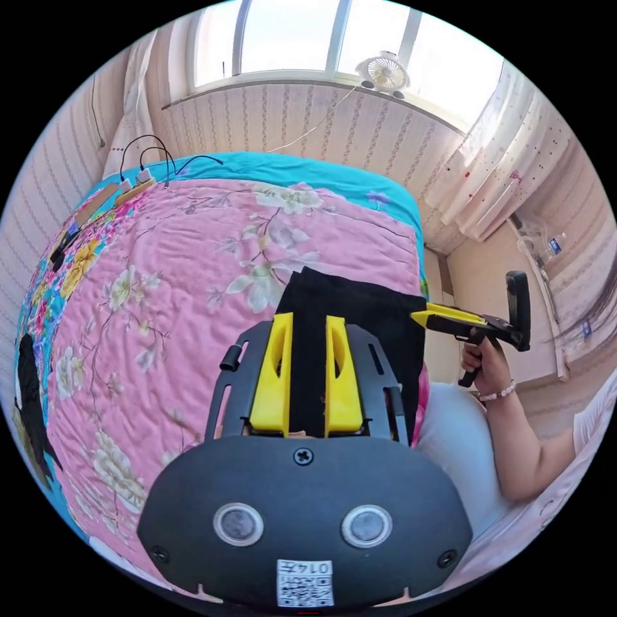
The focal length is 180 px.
By what amount is the surface at (259, 202) deeper than the surface at (204, 240)?

approximately 0.058 m

Estimate, in the real 3D scene, the distance from the surface at (259, 202) to the surface at (415, 172).

approximately 1.091 m

Is it the case that the surface at (154, 315) lies farther from the camera than the surface at (418, 229)? True or false?

false

what is distance of the surface at (450, 401) to the camera

approximately 0.260 m

Between the surface at (186, 374) and the surface at (154, 315), how far is it?

approximately 0.135 m

Depth-wise, which is further back, the surface at (415, 172) or the surface at (186, 374)?

the surface at (415, 172)

In the actual world, the surface at (418, 229) is how far from the surface at (450, 401)?

approximately 0.453 m

